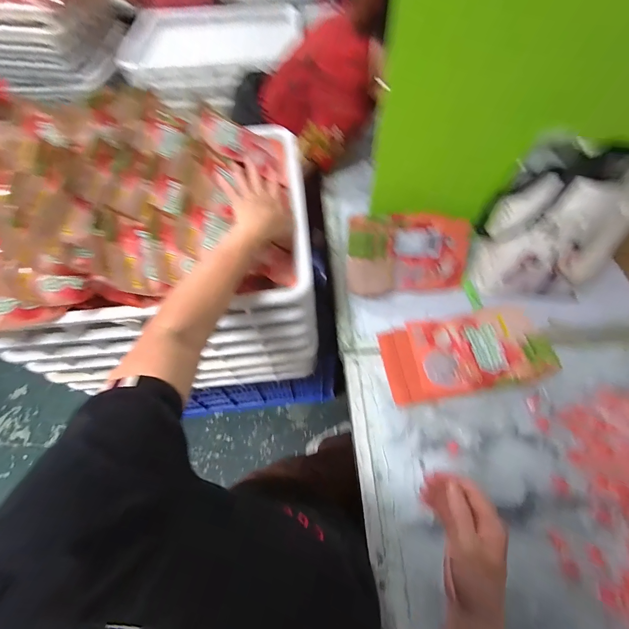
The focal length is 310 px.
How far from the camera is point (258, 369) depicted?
2.550ft

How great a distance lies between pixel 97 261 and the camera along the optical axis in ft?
1.43

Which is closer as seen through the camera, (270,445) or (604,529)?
(604,529)

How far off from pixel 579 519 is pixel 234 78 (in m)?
1.35

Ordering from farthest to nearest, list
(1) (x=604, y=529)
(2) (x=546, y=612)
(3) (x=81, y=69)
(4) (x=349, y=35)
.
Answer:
(3) (x=81, y=69) → (4) (x=349, y=35) → (1) (x=604, y=529) → (2) (x=546, y=612)

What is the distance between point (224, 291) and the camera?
429mm

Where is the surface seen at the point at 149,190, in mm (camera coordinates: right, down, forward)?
(-280, -210, 532)

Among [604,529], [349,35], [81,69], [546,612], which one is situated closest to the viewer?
[546,612]

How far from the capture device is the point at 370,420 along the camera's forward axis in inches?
23.54

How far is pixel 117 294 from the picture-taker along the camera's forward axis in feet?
1.63

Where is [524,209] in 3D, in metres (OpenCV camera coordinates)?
(0.387, -0.193, 0.577)

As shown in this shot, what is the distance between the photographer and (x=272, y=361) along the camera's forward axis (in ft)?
2.45

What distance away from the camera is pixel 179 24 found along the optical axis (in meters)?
1.20

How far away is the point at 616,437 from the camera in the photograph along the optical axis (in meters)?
0.56

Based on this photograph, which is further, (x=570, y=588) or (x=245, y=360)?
(x=245, y=360)

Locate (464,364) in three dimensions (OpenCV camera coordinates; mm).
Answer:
(291, 96, 609)

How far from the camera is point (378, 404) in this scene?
0.61m

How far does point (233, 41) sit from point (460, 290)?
1.38 meters

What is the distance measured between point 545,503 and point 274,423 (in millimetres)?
903

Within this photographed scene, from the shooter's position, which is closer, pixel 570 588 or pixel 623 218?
pixel 570 588

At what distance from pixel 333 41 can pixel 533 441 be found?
96.0 cm

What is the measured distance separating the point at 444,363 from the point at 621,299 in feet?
1.64

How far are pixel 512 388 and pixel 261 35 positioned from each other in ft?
5.22
